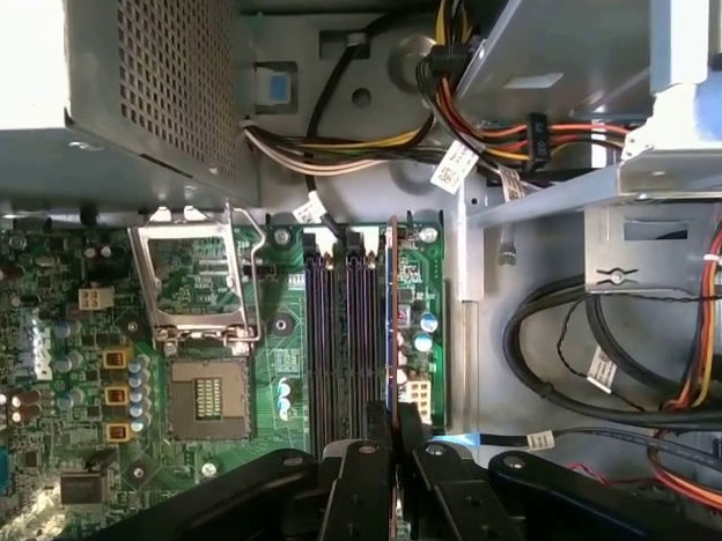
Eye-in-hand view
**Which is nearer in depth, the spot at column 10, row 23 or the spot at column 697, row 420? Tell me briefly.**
It looks like the spot at column 10, row 23 is nearer.

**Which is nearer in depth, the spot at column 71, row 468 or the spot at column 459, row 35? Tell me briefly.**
It looks like the spot at column 459, row 35 is nearer.

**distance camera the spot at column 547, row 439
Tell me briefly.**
Approximately 22.1 centimetres.

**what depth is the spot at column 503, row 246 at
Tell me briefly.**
It's about 21.3 centimetres away.

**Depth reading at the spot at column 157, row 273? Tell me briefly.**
The camera is 22.2 centimetres from the spot at column 157, row 273.

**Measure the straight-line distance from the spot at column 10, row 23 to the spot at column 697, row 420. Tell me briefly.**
Looks like 26.5 centimetres.

